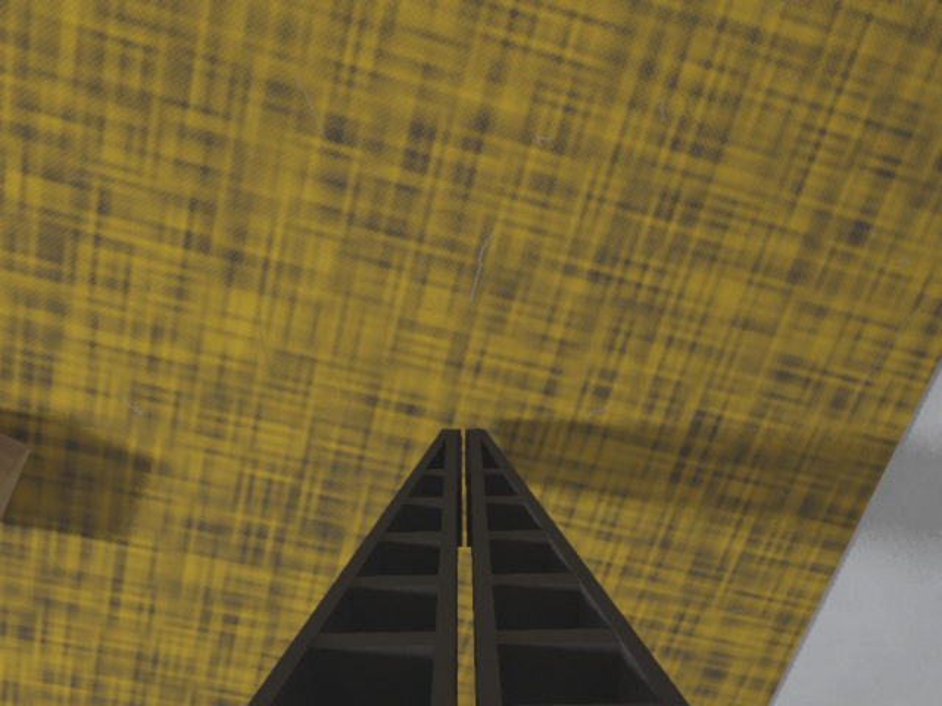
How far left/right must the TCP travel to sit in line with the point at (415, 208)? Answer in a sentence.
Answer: The lateral move that lines the hand up with the point at (415, 208) is 0.4 inches left.
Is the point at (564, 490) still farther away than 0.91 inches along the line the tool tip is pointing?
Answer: no
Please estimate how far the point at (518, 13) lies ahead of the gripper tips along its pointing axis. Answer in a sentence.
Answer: Measured along the approach axis, the fingertips are short of the point at (518, 13) by 0.4 inches.
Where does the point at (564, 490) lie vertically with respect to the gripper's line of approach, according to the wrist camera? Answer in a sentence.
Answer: To line the gripper up with the point at (564, 490) in its own frame, it must move 0.5 inches down.
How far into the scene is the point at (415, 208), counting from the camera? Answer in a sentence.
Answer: Seen from the camera, the point at (415, 208) lies at a depth of 5.6 inches.
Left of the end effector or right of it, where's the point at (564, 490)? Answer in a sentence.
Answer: Horizontally, the point at (564, 490) is offset from the gripper to the right.
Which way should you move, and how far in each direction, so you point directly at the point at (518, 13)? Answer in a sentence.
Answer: The sideways and vertical offset from the gripper's axis to the point at (518, 13) is 0.5 inches right and 3.8 inches up.
